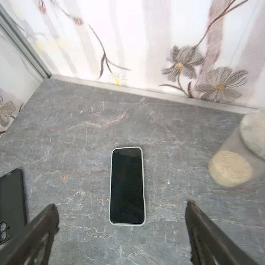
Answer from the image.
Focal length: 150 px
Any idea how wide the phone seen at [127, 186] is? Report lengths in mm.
around 73 mm

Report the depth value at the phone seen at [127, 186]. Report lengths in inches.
around 12.6 in

